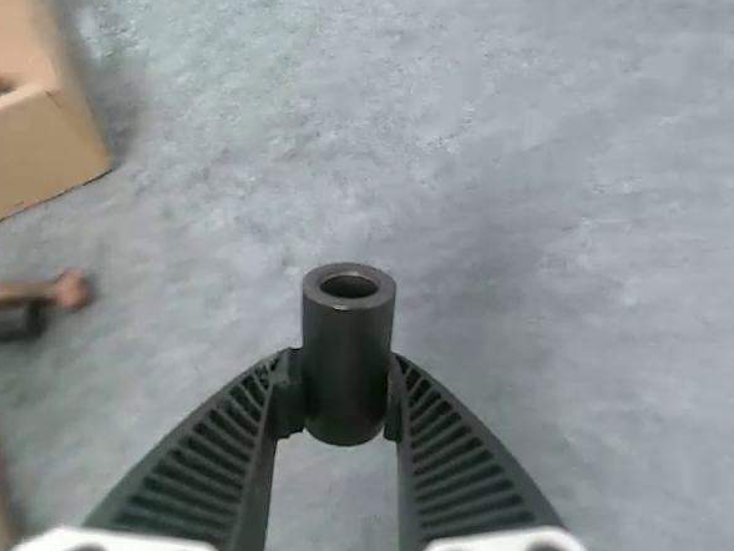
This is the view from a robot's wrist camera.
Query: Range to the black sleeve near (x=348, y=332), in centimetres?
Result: Roughly 11.5 centimetres
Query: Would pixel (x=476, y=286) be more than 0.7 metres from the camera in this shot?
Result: No
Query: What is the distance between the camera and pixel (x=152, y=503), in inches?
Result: Roughly 3.3 inches
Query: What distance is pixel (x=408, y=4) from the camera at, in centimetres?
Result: Roughly 36.6 centimetres
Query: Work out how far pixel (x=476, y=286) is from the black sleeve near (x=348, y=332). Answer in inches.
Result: Roughly 6.9 inches
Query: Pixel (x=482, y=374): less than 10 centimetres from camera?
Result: No
